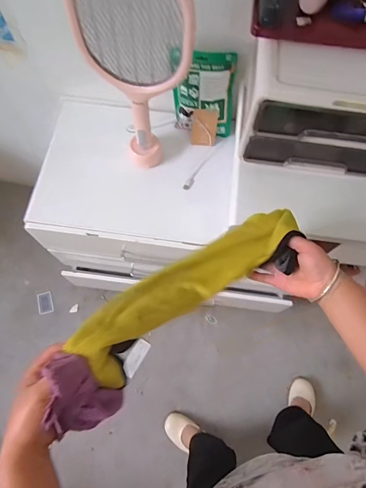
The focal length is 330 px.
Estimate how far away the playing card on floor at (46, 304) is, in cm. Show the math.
Edges: (43, 292), (47, 314)
Actual size ~ 8.9 cm
Size in the image = sqrt((47 - 43)**2 + (314 - 292)**2) = 22 px
Depth = focal length * actual size / size in the image = 330 * 8.9 / 22 = 133.5 cm
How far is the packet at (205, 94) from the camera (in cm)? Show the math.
Edges: (216, 52), (216, 136)
Actual size ~ 21.6 cm
Size in the image = 136 - 52 = 84 px
Depth = focal length * actual size / size in the image = 330 * 21.6 / 84 = 84.9 cm
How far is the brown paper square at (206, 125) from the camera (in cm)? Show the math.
Edges: (204, 109), (204, 146)
Actual size ~ 9.9 cm
Size in the image = 146 - 109 = 37 px
Depth = focal length * actual size / size in the image = 330 * 9.9 / 37 = 88.3 cm
